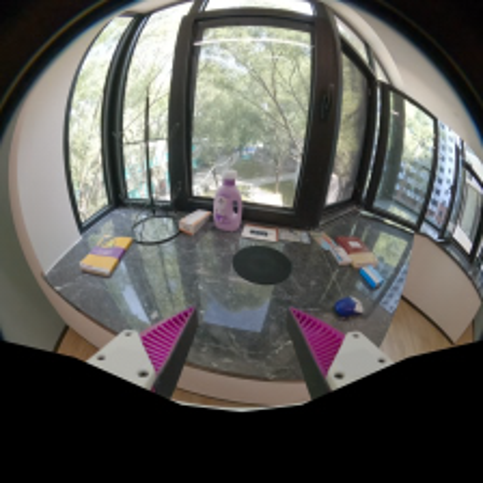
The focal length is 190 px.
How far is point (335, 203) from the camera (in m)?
1.127
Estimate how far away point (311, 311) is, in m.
0.515
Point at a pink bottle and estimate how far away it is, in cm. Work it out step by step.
Position in the image: (225, 216)
Edges: (214, 200), (240, 200)
Apparent span = 240 - 214 = 26 px
Real span: about 11.3 cm
Depth = focal length * real span / apparent span = 190 * 11.3 / 26 = 82.6 cm
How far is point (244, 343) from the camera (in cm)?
42.3
